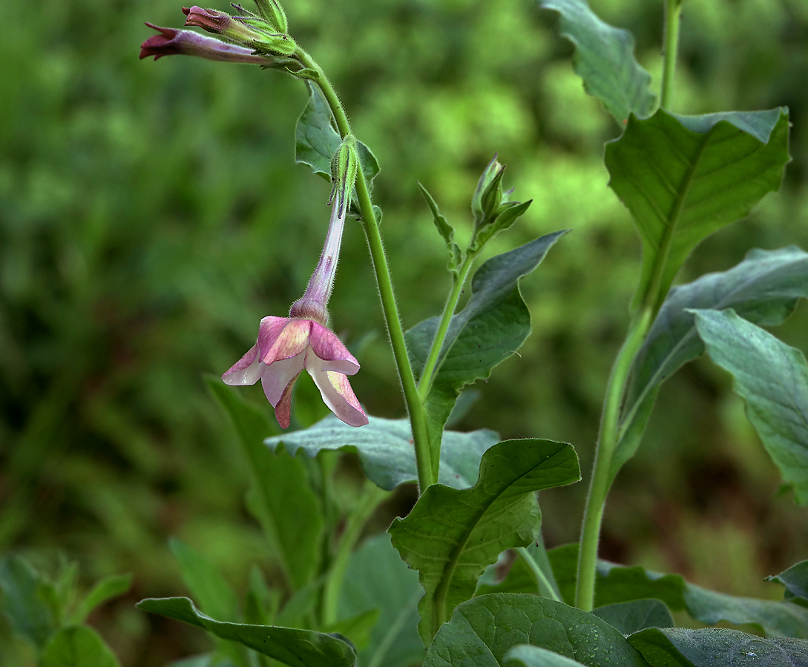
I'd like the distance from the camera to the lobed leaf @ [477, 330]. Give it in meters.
0.425 m

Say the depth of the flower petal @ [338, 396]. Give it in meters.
0.381 m

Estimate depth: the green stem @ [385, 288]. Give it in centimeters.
38.8 cm

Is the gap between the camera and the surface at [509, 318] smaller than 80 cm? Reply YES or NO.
YES

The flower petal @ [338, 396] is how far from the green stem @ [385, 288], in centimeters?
3.5 cm

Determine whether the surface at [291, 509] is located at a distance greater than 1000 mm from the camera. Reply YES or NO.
NO

